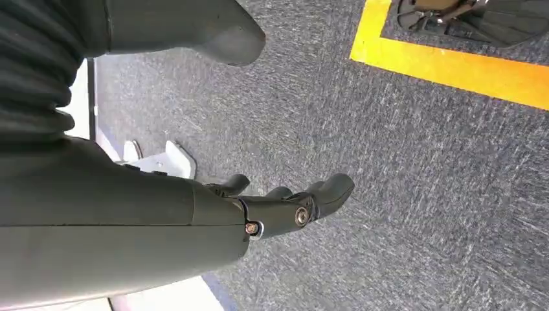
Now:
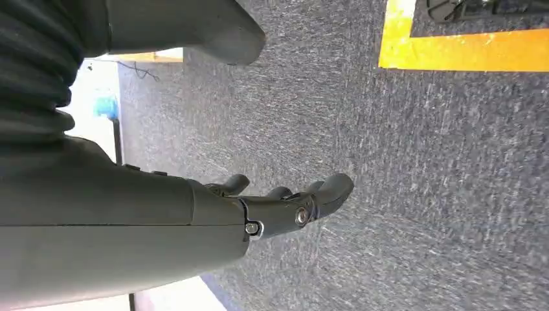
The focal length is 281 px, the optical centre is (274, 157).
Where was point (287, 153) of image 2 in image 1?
[258, 123]
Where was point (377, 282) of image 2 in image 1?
[318, 245]
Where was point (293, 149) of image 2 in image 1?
[264, 120]
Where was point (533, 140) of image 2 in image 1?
[454, 147]
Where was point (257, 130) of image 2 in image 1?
[234, 96]
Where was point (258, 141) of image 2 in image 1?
[234, 106]
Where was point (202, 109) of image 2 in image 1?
[183, 65]
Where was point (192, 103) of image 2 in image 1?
[173, 57]
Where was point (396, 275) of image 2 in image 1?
[334, 241]
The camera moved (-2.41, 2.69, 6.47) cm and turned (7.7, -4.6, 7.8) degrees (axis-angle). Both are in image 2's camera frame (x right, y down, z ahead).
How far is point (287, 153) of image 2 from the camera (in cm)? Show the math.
In image 1: (258, 123)
Lens distortion: small
With the camera's turn undone = (258, 123) rotated by (-7.7, 4.6, -7.8) degrees = (279, 162)
Shift in y = 162 - 153 = 9 px, too small to triangulate
Depth ≈ 88.6 cm
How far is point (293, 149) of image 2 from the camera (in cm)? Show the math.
In image 1: (264, 120)
Lens distortion: small
With the camera's turn undone = (264, 120) rotated by (-7.7, 4.6, -7.8) degrees = (284, 158)
Shift in x = 284 - 293 = -9 px, too small to triangulate
Depth ≈ 86.2 cm
